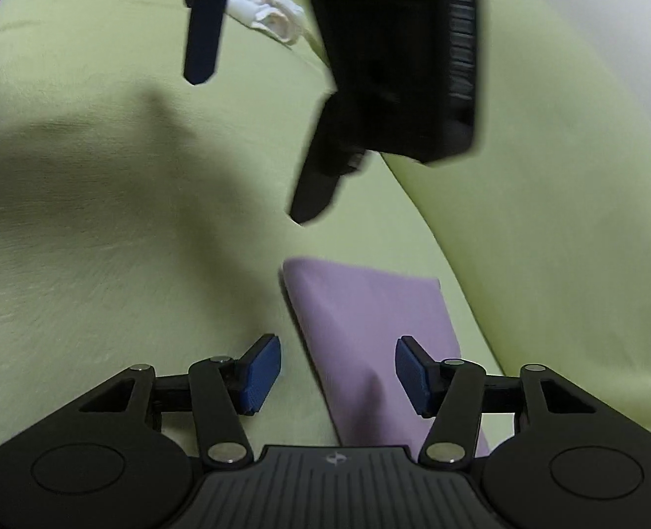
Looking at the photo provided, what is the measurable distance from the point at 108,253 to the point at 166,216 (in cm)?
4.1

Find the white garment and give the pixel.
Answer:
(271, 17)

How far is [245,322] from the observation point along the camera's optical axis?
164mm

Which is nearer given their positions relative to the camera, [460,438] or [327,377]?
[460,438]

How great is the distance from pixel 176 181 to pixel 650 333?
0.541 metres

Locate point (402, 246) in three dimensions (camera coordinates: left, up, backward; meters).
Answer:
(-0.080, 0.019, -0.374)

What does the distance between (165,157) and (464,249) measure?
0.405 m

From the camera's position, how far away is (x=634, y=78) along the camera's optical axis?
32.9cm

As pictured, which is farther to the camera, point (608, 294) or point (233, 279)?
point (608, 294)

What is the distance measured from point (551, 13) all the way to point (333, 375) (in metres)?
0.550

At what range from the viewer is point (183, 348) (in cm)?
13.2

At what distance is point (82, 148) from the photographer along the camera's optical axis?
0.139 metres

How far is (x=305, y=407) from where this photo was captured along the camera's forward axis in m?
0.162

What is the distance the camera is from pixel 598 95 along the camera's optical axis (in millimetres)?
347

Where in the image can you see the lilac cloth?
[365, 320]

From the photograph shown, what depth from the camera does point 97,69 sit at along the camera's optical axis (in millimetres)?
168

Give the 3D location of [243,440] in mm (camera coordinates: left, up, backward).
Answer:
(15, -32, -61)

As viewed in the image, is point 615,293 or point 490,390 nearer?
point 490,390

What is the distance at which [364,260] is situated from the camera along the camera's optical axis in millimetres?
288
